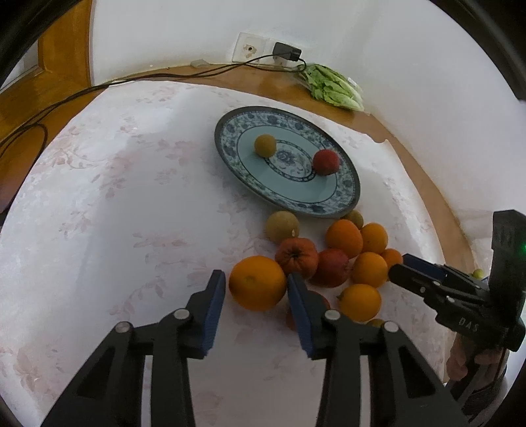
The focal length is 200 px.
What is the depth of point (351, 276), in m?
0.164
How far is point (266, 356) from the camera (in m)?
0.117
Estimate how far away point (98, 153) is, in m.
0.149
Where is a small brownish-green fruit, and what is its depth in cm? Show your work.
Position in the image: (265, 145)
Edges: (253, 146), (276, 146)
Size in pixels = 276 − 253 = 23 px
Actual size ≈ 2.2 cm
Distance from the camera = focal length × actual size ÷ size in pixels = 200 × 2.2 ÷ 23 = 19.1 cm
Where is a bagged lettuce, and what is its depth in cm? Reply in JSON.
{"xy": [332, 87], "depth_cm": 38.7}
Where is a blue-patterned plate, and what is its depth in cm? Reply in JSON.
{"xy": [227, 148], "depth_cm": 18.7}
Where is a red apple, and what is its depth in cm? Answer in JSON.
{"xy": [326, 162], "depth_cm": 20.3}
